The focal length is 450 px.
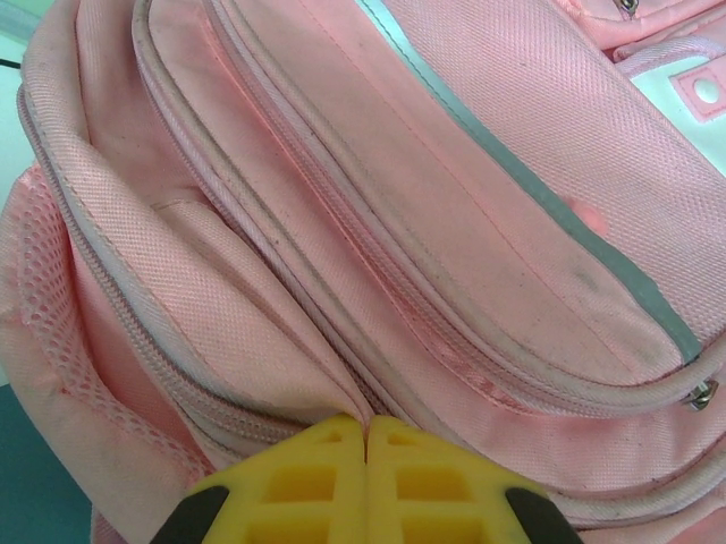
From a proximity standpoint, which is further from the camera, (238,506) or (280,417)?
(280,417)

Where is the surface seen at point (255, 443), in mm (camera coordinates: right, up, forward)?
(-22, -35, 92)

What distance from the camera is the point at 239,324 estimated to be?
3.49 inches

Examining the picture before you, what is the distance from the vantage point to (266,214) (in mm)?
100

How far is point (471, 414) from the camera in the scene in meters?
0.101

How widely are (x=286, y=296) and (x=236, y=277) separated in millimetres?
12

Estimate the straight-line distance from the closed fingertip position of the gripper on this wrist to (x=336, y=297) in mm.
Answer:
30

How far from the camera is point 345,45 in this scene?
11.6 centimetres

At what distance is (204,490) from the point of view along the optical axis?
0.064 metres

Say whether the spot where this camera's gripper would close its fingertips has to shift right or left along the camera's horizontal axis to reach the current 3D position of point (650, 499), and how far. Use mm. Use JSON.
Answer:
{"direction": "right", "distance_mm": 66}

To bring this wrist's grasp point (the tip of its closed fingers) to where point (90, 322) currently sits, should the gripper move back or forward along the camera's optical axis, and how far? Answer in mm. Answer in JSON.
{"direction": "forward", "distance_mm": 19}

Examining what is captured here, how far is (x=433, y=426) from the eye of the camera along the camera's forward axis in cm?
9.6

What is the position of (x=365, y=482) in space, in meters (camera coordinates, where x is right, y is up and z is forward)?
(0.001, -0.031, 0.066)

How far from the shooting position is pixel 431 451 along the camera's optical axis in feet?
0.245

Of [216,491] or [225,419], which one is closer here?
[216,491]

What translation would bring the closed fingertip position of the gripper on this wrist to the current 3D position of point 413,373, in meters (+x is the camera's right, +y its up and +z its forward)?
(0.010, 0.013, 0.005)

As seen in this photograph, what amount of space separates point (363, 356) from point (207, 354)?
32mm

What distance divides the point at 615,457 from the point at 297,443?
0.077m

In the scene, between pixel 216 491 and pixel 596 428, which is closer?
pixel 216 491

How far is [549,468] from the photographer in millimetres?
100

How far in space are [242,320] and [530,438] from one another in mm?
70

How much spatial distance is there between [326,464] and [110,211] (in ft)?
0.219

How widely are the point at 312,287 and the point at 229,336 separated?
0.068 ft

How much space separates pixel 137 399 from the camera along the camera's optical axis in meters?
0.111

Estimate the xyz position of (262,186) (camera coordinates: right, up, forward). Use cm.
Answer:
(-2.2, 2.0, 10.1)
